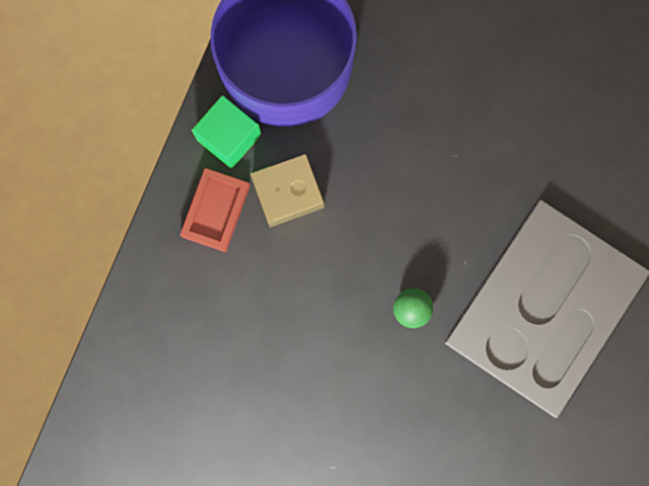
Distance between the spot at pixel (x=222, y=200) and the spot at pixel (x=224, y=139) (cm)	7
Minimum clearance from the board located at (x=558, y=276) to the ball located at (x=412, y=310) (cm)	3
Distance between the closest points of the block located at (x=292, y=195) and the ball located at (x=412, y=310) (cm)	13
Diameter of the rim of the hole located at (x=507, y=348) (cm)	5
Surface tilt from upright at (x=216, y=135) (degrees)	90
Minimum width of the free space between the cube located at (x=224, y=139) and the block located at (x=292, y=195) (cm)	3
